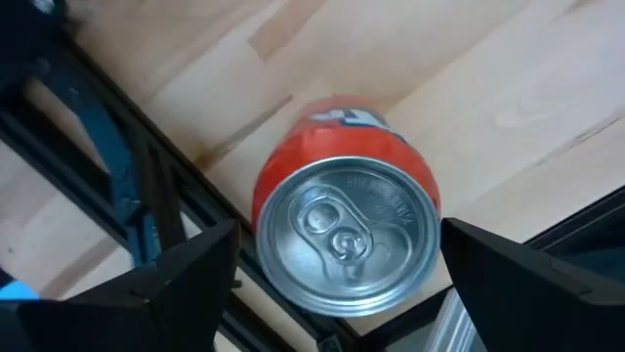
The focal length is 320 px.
Before approaching the orange can at 343,230, how far must I move horizontally and vertically to be lined up in cm? Format: JSON Positive means right and up.
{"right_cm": -0.2, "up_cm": 1.1}
